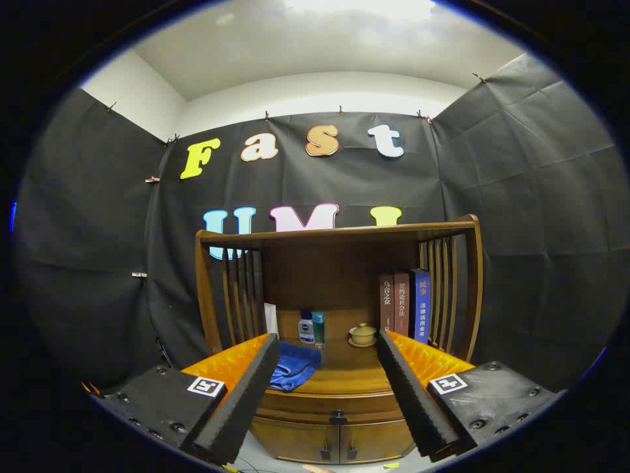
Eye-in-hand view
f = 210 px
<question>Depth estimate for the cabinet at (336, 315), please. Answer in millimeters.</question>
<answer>Roughly 661 millimetres.</answer>
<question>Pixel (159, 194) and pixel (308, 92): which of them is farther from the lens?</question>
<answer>Pixel (308, 92).</answer>
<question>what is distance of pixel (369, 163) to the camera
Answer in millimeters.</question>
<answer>Roughly 1127 millimetres.</answer>
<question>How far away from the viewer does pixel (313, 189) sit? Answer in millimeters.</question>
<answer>Roughly 1105 millimetres.</answer>
